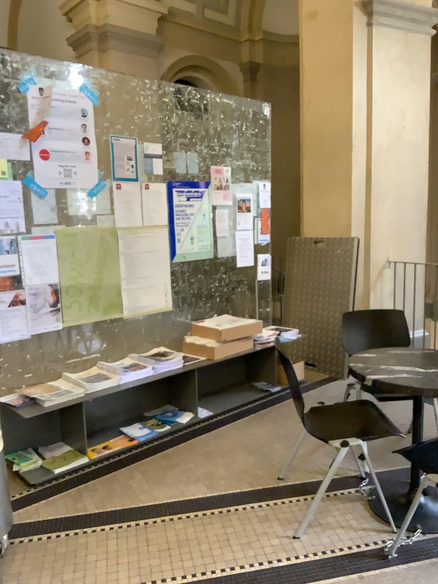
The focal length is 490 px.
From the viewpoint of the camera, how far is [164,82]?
351cm

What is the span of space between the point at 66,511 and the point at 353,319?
1986 mm

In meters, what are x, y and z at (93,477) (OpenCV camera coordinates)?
(-0.71, 1.04, 2.73)

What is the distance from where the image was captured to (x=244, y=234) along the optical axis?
13.6 feet

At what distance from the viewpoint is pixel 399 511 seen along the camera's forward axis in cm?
226

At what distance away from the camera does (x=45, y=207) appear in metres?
2.94

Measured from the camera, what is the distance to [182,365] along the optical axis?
3363 mm

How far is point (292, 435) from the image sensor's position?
320 cm

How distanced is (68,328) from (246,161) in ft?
6.61

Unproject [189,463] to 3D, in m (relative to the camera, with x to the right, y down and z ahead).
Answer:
(-0.18, 1.02, 2.87)

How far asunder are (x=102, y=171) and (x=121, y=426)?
171 cm

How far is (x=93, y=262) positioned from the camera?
10.5 feet

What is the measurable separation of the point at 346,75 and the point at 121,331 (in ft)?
9.46

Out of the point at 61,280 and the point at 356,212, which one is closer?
the point at 61,280

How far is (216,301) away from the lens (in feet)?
13.2

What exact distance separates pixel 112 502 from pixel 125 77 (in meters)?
2.62

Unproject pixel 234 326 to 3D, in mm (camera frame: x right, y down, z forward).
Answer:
(115, 275, 3738)

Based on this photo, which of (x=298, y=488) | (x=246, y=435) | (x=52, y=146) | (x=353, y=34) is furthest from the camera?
(x=353, y=34)

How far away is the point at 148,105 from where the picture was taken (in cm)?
338

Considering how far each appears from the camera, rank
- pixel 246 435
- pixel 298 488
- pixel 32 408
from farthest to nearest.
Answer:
pixel 246 435, pixel 32 408, pixel 298 488

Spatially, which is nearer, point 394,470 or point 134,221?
point 394,470

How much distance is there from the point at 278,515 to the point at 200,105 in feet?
9.42
